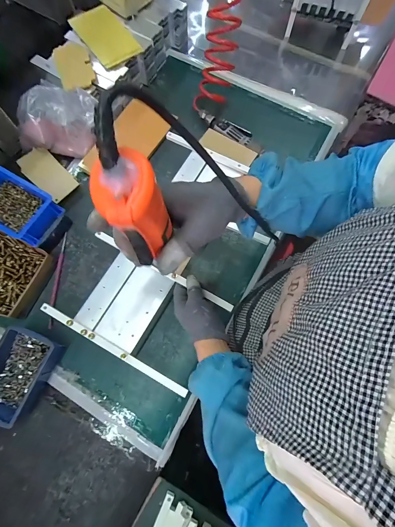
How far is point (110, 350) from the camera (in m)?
0.42
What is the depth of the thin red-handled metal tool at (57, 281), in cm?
51.9
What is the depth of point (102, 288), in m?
0.46
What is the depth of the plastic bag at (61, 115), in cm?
56.4
